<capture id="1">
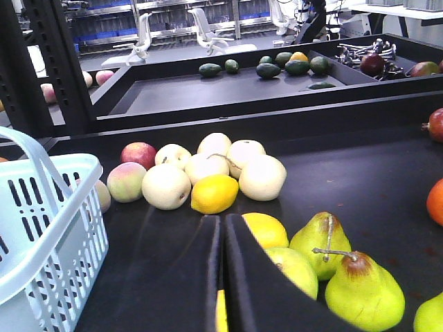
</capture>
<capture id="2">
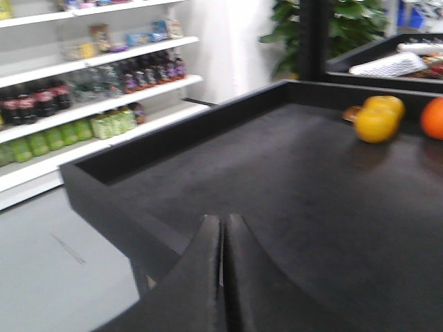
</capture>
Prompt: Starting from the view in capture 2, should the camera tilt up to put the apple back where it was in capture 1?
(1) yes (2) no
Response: (1)

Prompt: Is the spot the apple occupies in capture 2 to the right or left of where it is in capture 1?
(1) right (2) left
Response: (1)

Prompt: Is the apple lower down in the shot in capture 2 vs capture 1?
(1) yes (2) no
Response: (2)

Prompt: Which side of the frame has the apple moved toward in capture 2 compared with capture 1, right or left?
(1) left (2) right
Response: (2)

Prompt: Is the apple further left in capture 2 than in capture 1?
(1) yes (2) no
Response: (2)

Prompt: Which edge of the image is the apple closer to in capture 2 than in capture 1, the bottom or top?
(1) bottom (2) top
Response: (2)

